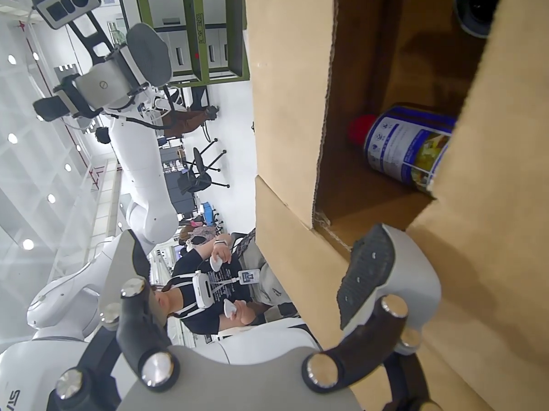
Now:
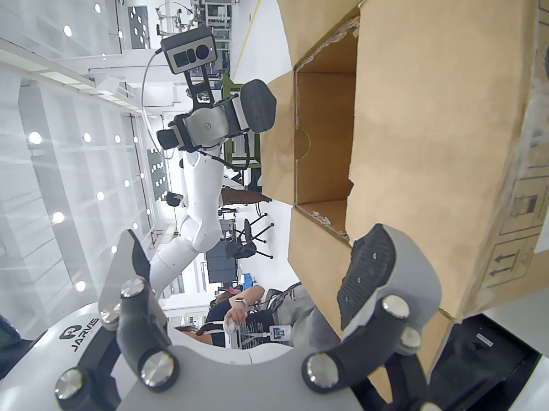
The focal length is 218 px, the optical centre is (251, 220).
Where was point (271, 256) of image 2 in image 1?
[228, 185]
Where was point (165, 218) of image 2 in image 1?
[101, 153]
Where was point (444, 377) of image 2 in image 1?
hidden
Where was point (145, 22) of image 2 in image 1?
out of view
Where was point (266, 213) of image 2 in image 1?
[216, 139]
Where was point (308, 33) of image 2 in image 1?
out of view
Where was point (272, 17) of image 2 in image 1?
out of view
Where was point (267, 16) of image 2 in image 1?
out of view
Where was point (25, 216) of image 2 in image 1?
out of view
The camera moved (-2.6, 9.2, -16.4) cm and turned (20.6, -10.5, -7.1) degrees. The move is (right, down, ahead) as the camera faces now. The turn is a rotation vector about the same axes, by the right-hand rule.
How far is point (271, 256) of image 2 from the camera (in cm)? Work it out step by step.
In image 1: (228, 185)
Lens distortion: small
Corrected for the turn = (228, 185) rotated by (-20.6, 10.5, 7.1) degrees = (268, 264)
Shift in y = 264 − 256 = 8 px, too small to triangulate
Depth by eye ≈ 342.0 cm
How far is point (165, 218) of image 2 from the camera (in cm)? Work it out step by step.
In image 1: (101, 153)
Lens distortion: small
Corrected for the turn = (101, 153) rotated by (-20.6, 10.5, 7.1) degrees = (163, 223)
Shift in y = 223 − 218 = 5 px, too small to triangulate
Depth by eye ≈ 669.5 cm
